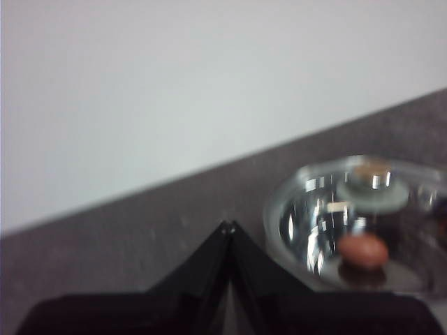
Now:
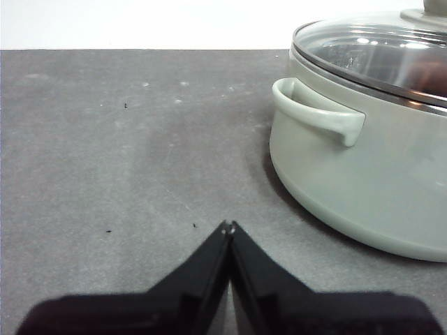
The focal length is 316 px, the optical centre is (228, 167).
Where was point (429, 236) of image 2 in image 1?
out of view
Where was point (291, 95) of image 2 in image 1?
hidden
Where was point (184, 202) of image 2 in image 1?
out of view
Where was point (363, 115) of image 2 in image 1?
hidden
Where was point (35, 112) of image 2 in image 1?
hidden
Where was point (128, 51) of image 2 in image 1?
[132, 203]
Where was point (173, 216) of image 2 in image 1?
out of view
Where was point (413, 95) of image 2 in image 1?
hidden
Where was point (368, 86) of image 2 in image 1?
hidden
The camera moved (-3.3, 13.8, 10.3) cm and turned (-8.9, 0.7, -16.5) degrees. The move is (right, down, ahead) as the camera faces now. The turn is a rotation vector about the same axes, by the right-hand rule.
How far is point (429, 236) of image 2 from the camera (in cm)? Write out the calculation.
Same point in image 1: out of view, so can't triangulate
Depth ~ 21.7 cm
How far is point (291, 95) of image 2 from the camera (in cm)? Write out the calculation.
Same point in image 1: hidden, so can't triangulate
Depth ~ 24.9 cm
